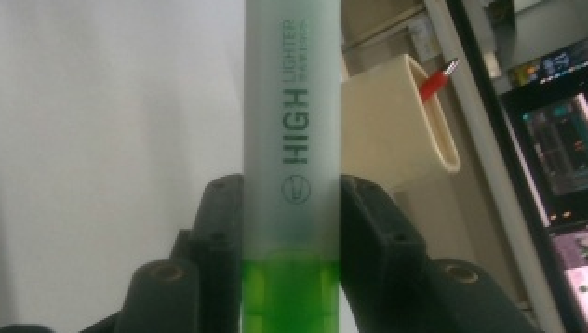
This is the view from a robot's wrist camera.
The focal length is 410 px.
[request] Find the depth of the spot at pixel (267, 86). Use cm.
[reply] 8.4
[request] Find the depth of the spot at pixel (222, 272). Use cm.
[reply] 6.8
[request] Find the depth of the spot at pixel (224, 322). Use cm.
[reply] 7.0
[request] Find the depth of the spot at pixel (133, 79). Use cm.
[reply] 21.3
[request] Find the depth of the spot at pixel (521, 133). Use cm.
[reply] 143.5
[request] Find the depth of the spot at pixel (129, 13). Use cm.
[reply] 22.7
